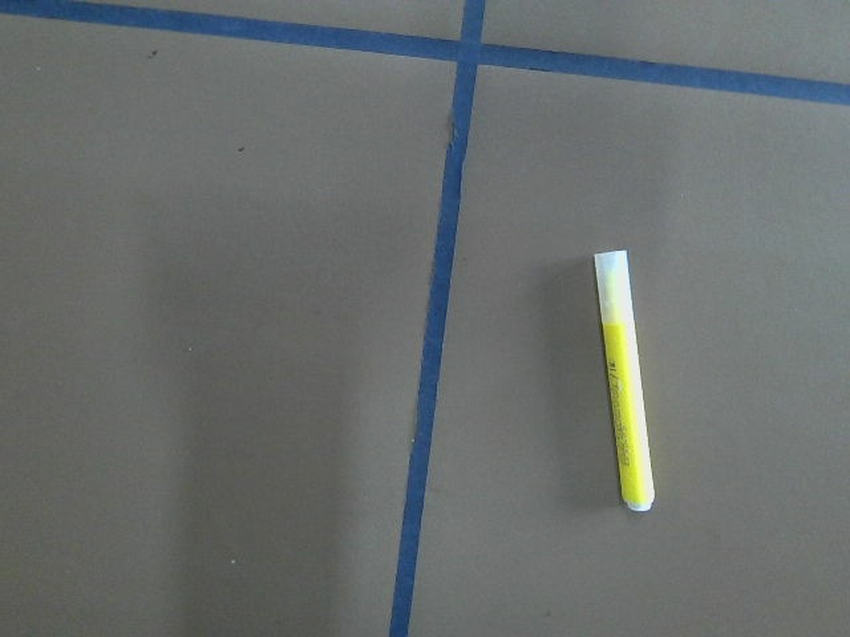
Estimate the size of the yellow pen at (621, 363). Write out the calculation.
Actual span ≈ 13.4 cm
Edge pixels: (609, 253), (639, 510)
Span in the image = √((639 - 609)² + (510 - 253)²) = 259 px
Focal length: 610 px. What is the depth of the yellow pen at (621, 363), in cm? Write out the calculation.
Depth = focal length × actual span / span in the image = 610 × 13.4 / 259 = 31.6 cm
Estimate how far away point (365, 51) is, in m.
0.31
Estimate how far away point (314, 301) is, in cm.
31.9
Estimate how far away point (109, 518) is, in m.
0.33
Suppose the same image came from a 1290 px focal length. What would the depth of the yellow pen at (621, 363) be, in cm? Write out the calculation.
Depth = focal length × actual span / span in the image = 1290 × 13.4 / 259 = 66.7 cm
